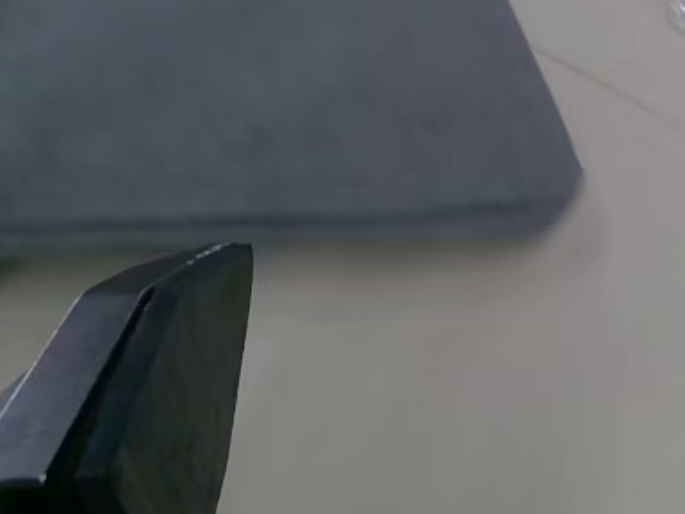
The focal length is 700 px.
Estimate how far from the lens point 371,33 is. 25.0 cm
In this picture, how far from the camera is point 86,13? 22.7 cm
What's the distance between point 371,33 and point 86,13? 9.6 cm
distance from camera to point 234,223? 19.7 cm
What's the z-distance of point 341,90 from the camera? 23.1 cm
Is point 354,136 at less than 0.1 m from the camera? No
